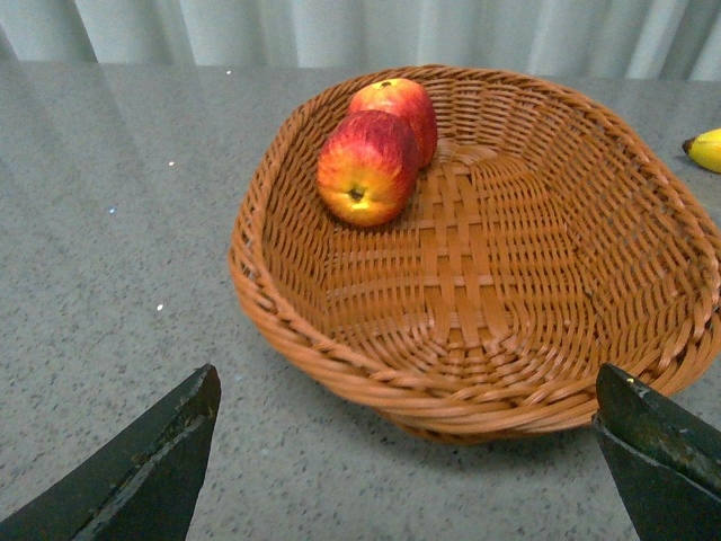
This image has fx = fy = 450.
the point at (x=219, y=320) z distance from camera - 10.4 inches
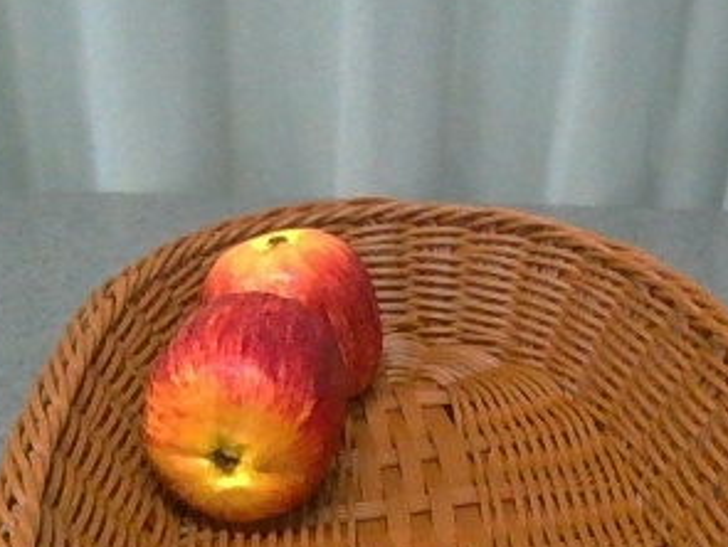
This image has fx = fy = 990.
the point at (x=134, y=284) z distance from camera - 14.6 inches
